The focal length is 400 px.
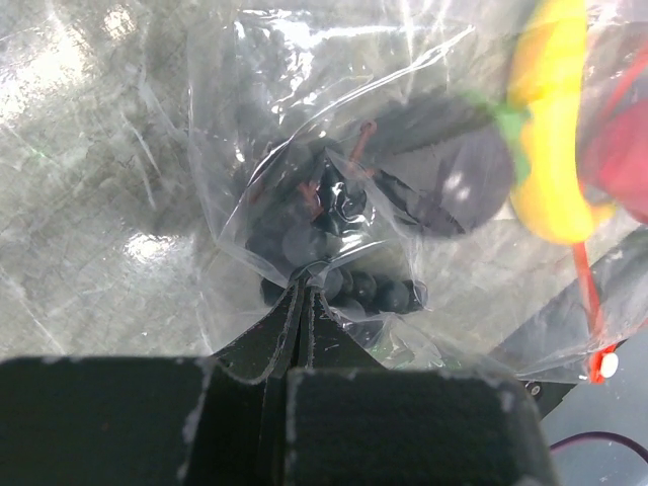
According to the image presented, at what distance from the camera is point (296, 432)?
0.030 metres

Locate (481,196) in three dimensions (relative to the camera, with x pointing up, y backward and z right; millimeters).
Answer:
(25, -204, 82)

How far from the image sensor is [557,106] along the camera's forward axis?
20.6cm

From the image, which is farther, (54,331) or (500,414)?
(54,331)

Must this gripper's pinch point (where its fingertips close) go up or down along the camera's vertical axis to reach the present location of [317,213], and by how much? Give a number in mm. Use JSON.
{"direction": "up", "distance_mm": 32}

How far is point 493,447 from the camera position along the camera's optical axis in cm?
2.9

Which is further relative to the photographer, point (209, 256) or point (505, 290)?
point (505, 290)

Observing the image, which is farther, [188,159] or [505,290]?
[505,290]

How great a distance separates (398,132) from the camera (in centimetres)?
19.8

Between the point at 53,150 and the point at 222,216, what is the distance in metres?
0.072

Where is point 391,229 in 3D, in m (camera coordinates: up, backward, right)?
(0.008, -0.204, 0.035)

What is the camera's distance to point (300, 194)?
0.182m

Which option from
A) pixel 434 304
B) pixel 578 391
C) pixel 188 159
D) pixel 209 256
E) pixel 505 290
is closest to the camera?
pixel 188 159

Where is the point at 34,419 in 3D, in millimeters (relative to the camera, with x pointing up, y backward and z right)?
(-14, -31, -22)

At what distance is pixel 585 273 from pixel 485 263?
0.118 metres

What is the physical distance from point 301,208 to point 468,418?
6.10 inches

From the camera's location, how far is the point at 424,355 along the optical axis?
283 millimetres

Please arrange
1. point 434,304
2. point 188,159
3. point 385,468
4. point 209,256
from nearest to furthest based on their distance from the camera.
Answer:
point 385,468, point 188,159, point 209,256, point 434,304

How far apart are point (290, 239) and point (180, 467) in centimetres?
15.1

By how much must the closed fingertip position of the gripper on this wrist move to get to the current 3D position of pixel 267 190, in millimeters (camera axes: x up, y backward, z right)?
(43, -36, -20)

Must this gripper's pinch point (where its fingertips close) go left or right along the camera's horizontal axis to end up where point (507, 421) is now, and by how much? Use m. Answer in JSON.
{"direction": "right", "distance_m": 0.020}

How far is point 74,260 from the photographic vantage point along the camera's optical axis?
172 mm

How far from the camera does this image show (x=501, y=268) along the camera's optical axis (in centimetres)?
27.8

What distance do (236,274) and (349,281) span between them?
59mm

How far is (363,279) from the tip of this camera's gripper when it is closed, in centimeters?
6.7

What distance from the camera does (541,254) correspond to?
0.288 metres

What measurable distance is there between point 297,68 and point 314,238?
0.250 ft
